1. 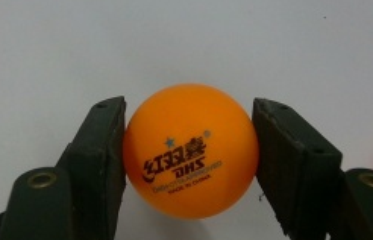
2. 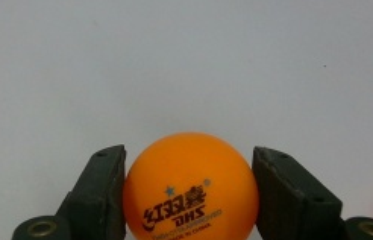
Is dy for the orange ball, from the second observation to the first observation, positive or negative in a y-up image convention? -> positive
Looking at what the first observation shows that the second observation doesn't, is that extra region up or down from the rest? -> down
